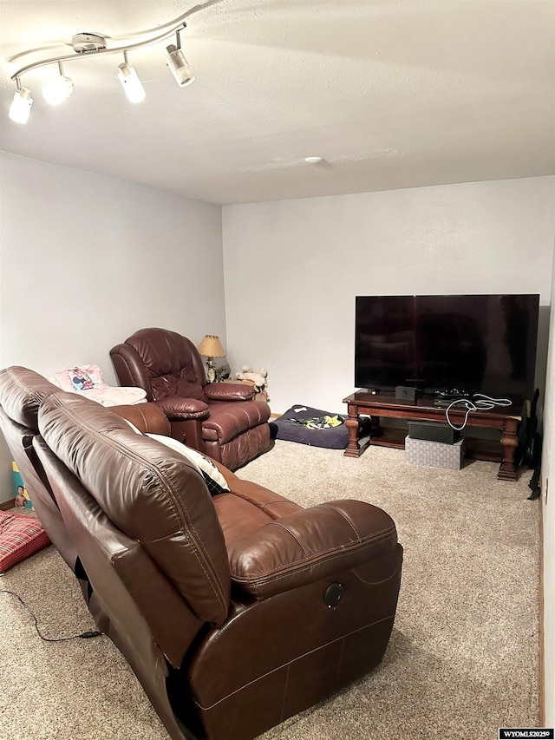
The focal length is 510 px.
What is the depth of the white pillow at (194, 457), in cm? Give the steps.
Edge pixels: (145, 434), (228, 492)
True size ≈ 47.6 cm
Size in pixels = √((228 - 145)² + (492 - 434)²) = 101 px
Depth = focal length × true size / size in pixels = 510 × 47.6 / 101 = 240.4 cm
